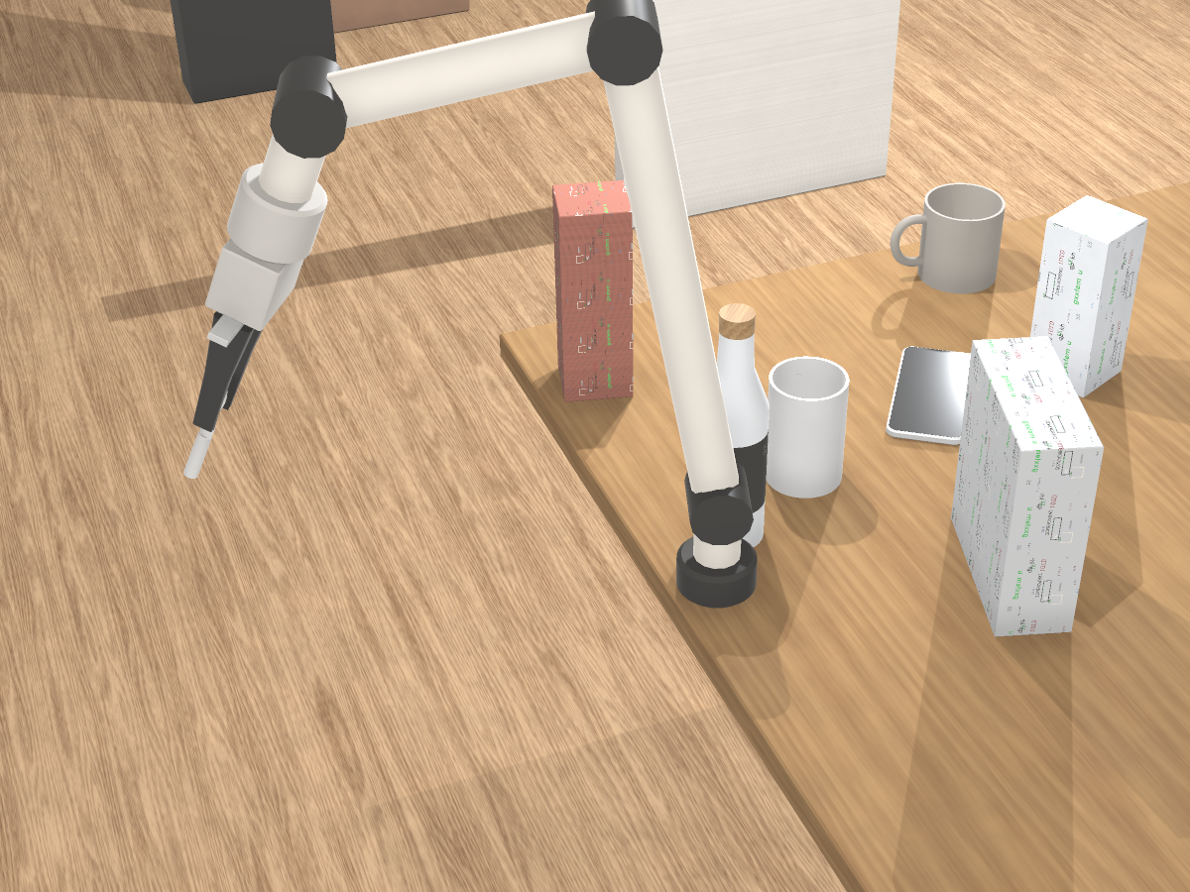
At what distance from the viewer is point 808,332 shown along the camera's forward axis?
1.954 meters

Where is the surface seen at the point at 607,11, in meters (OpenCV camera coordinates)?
(0.009, -0.301, 1.301)

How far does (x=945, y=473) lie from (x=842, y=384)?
0.140 metres

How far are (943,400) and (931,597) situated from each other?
0.947 feet

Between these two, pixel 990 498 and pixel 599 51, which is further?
pixel 990 498

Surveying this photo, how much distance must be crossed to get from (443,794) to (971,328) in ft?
2.869

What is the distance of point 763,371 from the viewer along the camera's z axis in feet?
6.221

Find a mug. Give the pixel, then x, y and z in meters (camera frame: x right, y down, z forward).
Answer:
(806,426), at (0.189, -0.017, 1.678)

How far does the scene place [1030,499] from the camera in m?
1.482

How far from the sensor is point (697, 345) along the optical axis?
1460 mm

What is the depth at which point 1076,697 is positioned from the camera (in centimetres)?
150.7

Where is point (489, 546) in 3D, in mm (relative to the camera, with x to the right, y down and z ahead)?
(-152, 145, 2703)

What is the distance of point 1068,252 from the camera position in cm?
178.4

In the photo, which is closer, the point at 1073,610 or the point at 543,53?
the point at 543,53

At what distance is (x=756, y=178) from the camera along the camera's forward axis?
348.7 cm

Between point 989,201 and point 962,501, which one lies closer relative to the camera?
point 962,501

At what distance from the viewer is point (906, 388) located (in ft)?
6.079

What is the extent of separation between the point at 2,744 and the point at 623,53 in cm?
148.8
